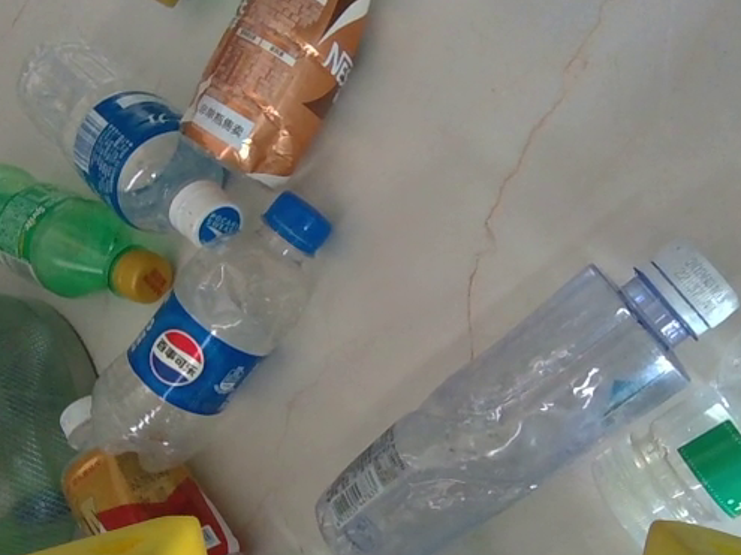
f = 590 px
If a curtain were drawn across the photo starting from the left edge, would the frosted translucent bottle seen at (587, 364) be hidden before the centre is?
no
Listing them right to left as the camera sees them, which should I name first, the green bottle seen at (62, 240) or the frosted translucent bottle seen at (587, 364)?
the frosted translucent bottle
